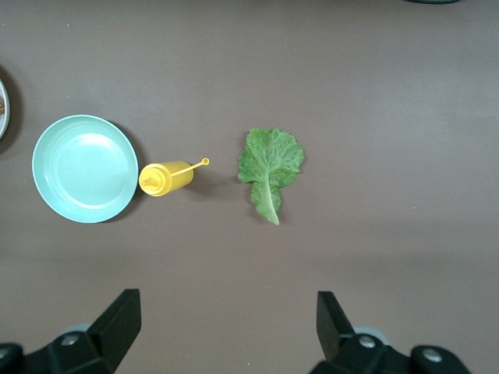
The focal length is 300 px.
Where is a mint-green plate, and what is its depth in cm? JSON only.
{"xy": [86, 165], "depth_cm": 56.6}
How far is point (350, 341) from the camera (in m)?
0.106
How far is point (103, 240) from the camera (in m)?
0.590
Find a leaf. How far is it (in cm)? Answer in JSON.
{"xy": [273, 156], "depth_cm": 54.0}
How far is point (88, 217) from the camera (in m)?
0.565
